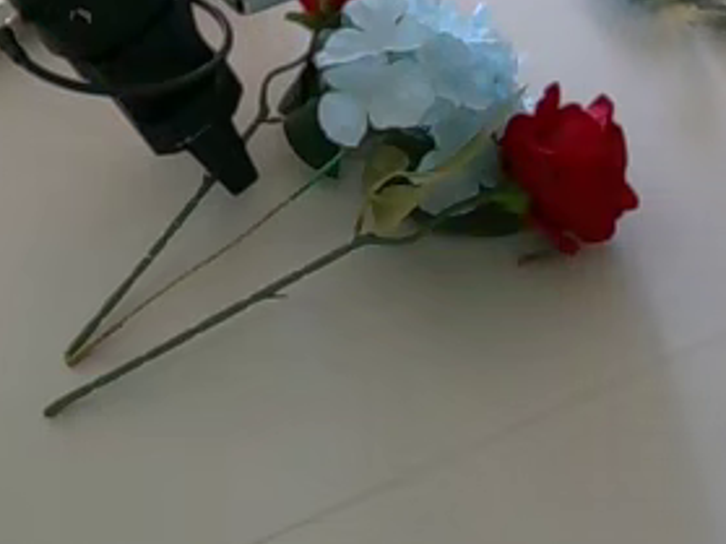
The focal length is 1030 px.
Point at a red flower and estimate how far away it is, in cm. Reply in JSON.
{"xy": [573, 170], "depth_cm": 51.9}
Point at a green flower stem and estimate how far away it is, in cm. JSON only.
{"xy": [279, 287], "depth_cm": 58.3}
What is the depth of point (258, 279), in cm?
59.1
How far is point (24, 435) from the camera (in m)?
0.549
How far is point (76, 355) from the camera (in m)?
0.578
